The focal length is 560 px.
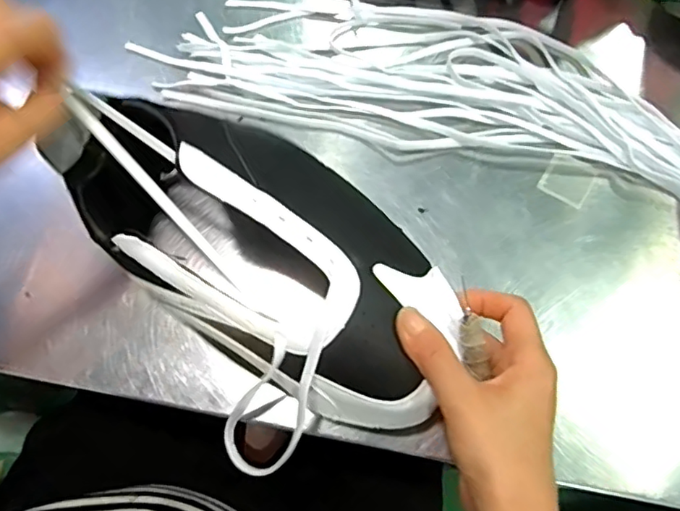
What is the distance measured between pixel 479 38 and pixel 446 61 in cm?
3.5

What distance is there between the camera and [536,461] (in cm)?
27.6

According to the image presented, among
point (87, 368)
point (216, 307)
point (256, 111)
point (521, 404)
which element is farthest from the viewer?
point (256, 111)

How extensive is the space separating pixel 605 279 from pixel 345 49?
262mm

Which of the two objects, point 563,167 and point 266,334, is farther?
point 563,167

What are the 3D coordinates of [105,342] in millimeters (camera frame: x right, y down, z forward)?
(-162, 60, 387)

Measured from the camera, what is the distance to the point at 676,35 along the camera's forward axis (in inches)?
17.85

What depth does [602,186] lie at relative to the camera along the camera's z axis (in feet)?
1.335

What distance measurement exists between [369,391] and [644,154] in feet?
0.876

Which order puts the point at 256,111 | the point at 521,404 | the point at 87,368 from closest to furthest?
the point at 521,404 < the point at 87,368 < the point at 256,111

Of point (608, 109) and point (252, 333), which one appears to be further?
point (608, 109)

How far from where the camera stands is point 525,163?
1.350 feet

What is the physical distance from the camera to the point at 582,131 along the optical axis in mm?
410

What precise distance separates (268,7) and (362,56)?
9.0cm

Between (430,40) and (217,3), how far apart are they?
0.178m

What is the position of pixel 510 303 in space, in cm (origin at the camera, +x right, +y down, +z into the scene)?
(9.7, 2.8, 32.1)

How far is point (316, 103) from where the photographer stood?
43.1 cm

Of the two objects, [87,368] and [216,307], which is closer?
[216,307]

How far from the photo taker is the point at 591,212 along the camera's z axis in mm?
402

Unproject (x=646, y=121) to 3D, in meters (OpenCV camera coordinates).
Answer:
(0.226, -0.099, 0.416)

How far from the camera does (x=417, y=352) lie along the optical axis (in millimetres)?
295

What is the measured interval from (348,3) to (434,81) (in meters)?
0.099

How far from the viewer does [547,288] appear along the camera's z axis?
38.7cm
